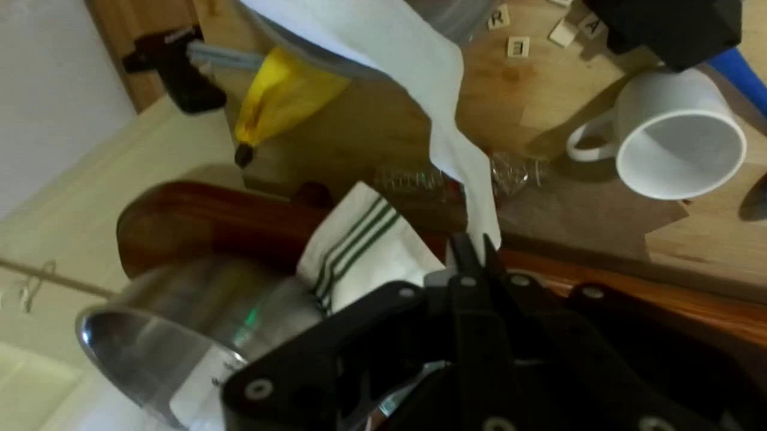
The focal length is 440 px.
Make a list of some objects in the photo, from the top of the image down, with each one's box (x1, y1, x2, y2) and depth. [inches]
- black plastic object: [584, 0, 742, 71]; 12.2 in
- black plastic object: [123, 26, 227, 114]; 19.1 in
- yellow banana: [235, 47, 351, 148]; 18.1 in
- white mug: [566, 69, 747, 200]; 14.7 in
- clear plastic bottle: [374, 152, 549, 204]; 18.8 in
- white striped towel: [297, 183, 444, 315]; 16.4 in

